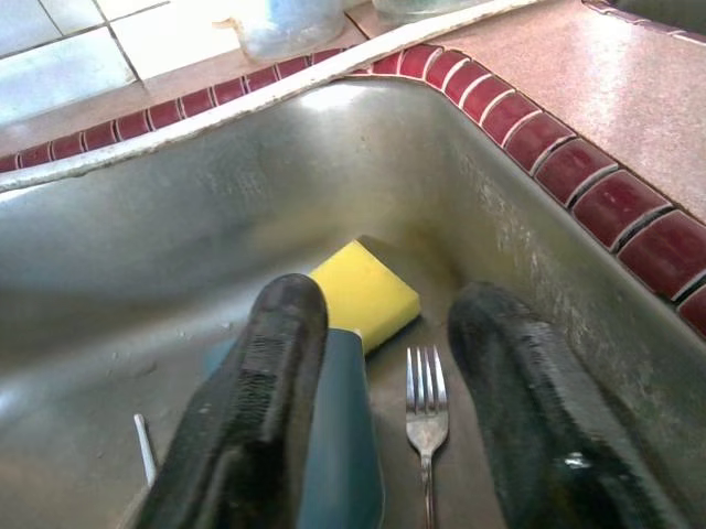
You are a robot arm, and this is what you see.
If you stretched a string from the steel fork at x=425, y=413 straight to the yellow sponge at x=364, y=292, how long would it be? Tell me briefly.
0.082 m

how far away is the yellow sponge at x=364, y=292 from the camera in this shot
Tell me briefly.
Approximately 0.279 m.

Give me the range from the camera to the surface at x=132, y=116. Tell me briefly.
Roughly 0.252 m.

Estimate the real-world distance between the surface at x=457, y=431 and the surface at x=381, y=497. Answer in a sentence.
My estimate is 0.061 m.

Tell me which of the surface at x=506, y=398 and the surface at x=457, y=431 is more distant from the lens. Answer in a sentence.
The surface at x=457, y=431 is further away.

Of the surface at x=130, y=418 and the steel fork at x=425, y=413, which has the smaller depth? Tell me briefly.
Should be the steel fork at x=425, y=413.

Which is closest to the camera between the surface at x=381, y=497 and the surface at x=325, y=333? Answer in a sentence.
The closer one is the surface at x=325, y=333.

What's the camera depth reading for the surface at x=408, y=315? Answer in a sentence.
It's about 0.271 m away.

